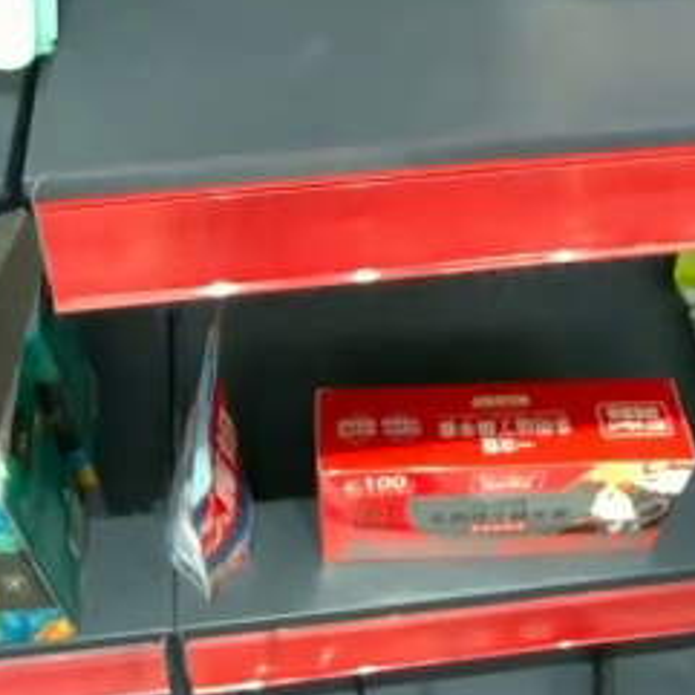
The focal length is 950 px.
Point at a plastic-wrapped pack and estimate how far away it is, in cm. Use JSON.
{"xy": [209, 500], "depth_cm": 56.7}
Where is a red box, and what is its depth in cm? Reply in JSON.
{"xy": [503, 465], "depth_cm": 59.0}
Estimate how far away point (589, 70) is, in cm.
36.3
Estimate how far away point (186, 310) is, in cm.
81.0
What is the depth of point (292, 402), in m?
0.766
